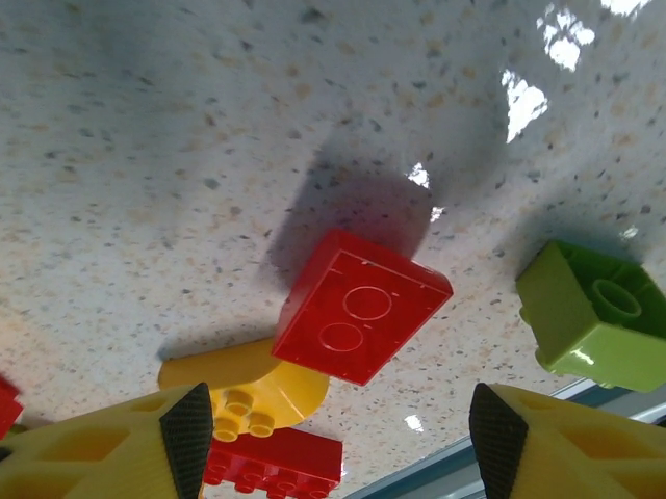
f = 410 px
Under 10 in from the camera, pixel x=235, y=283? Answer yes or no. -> yes
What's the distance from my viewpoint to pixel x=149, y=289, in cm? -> 14.1 cm
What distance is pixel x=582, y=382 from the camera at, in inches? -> 6.2 in
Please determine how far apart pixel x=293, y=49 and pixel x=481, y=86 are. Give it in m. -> 0.042 m
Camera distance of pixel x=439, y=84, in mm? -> 91 mm
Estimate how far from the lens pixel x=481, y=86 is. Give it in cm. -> 9.1 cm
